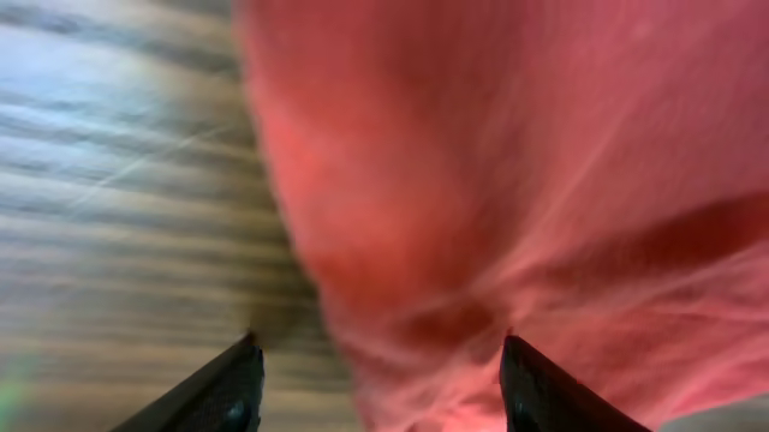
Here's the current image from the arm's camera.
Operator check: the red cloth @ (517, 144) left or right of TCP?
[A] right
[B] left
A
